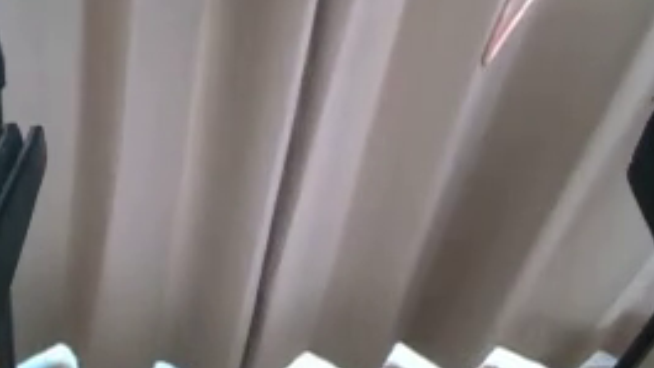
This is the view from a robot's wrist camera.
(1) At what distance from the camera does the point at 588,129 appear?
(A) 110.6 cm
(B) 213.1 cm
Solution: A
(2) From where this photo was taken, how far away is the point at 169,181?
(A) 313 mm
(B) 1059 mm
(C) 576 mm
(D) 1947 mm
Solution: B
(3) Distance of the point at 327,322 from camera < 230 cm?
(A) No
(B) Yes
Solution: B
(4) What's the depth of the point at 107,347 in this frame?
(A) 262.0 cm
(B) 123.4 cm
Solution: B
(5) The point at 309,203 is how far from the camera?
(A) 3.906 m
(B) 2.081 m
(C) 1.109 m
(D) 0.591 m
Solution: C
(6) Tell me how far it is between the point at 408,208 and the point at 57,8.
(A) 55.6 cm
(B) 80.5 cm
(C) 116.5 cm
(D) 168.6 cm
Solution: A
